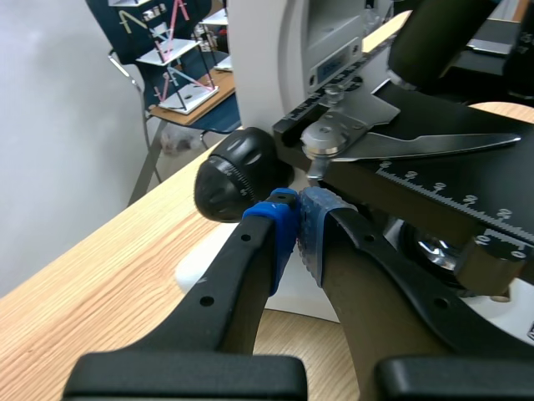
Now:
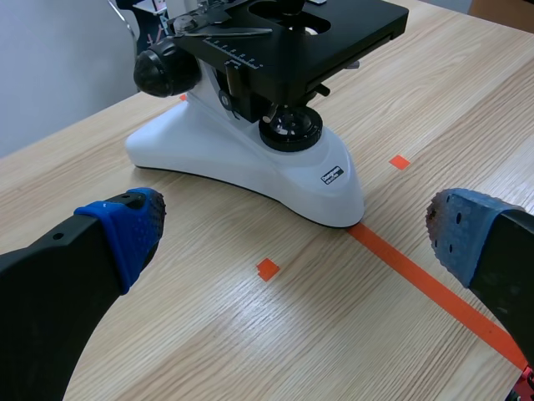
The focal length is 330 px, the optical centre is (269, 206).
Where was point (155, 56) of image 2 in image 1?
[228, 165]
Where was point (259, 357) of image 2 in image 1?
out of view
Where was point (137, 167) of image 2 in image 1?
hidden
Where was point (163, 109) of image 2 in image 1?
hidden
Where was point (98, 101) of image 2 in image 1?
[106, 162]
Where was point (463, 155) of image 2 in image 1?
out of view
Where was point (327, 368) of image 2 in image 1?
out of view
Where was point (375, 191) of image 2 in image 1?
out of view
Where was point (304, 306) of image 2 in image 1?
out of view
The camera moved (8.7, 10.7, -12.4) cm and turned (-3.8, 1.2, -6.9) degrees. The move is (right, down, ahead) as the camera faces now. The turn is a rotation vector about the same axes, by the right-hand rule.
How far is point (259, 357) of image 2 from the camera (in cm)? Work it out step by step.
Same point in image 1: out of view, so can't triangulate
Estimated depth ≈ 27.8 cm
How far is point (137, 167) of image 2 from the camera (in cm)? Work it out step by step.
Same point in image 1: hidden, so can't triangulate
Estimated depth ≈ 43.3 cm
